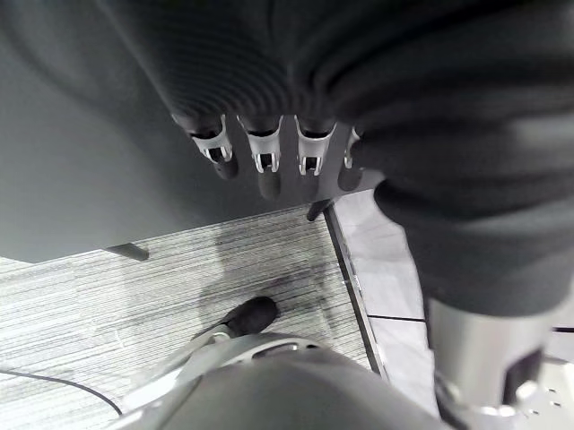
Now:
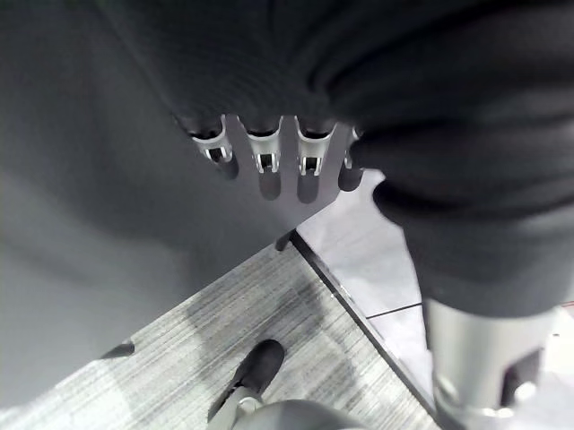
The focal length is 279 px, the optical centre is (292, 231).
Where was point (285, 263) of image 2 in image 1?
[310, 234]
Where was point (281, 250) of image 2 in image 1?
[311, 220]
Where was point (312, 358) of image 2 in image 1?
[301, 331]
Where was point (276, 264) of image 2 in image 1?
[301, 232]
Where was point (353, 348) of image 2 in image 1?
[344, 337]
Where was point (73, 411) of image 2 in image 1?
[81, 289]
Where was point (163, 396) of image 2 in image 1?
[158, 307]
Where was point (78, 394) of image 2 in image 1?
[89, 276]
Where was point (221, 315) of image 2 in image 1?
[233, 258]
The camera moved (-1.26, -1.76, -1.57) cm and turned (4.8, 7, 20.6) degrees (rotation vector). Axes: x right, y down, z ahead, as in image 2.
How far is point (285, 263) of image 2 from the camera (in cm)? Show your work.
In image 1: (310, 234)
Lens distortion: small
Without the rotation = (310, 234) rotated by (-4.8, -7, -20.6) degrees = (281, 256)
Shift in y = 256 - 263 = -7 px, too small to triangulate
Depth: about 68.0 cm
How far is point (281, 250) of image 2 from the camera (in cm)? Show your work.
In image 1: (311, 220)
Lens distortion: small
Without the rotation = (311, 220) rotated by (-4.8, -7, -20.6) degrees = (277, 243)
Shift in y = 243 - 250 = -7 px, too small to triangulate
Depth: about 69.3 cm
